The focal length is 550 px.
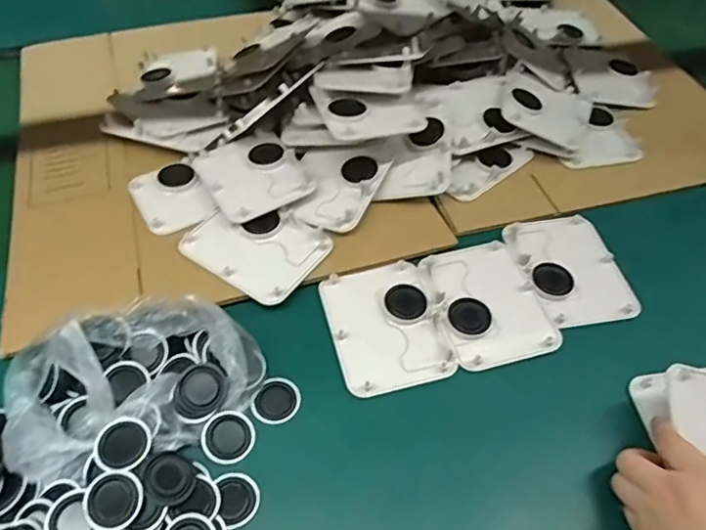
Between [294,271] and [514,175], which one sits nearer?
[294,271]

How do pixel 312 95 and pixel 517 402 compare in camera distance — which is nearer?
pixel 517 402

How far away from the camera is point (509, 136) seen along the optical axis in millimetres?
609

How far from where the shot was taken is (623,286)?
0.529m

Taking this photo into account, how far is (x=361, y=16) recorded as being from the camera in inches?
27.23

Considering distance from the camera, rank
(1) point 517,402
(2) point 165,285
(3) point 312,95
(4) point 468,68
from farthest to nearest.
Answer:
(4) point 468,68 → (3) point 312,95 → (2) point 165,285 → (1) point 517,402

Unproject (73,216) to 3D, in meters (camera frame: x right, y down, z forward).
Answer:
(-0.285, -0.049, 0.561)

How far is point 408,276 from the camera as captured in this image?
51.9cm

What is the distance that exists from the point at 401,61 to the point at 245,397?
0.373 m

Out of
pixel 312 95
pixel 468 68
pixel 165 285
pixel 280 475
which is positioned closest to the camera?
pixel 280 475

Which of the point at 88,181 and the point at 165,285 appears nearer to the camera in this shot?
the point at 165,285

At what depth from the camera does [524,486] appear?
0.421m

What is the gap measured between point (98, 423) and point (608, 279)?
0.463m

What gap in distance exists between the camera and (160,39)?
738 millimetres

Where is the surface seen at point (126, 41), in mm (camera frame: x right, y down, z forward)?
(-307, -303, 746)

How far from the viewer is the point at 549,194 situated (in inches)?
23.96

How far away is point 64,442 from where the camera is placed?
0.397 m

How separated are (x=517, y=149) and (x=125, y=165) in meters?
0.441

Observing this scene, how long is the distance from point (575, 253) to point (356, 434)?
285 millimetres

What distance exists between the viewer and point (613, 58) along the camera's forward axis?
2.465 feet

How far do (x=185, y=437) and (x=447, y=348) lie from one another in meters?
0.225

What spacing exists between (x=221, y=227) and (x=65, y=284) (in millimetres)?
150

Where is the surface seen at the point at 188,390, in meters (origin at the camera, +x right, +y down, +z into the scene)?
(-0.129, 0.099, 0.432)
